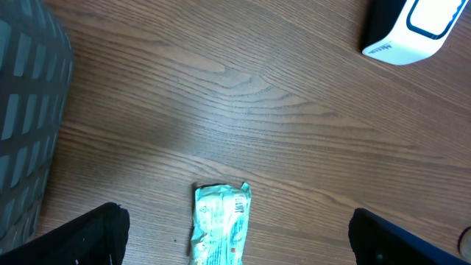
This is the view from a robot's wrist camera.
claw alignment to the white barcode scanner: Right 222 millimeters, then up 63 millimeters
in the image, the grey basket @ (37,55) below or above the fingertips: Above
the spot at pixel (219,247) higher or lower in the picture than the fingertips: Lower
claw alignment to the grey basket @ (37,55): Left 131 millimeters, then up 50 millimeters
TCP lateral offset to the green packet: Left 18 millimeters
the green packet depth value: 305 millimeters
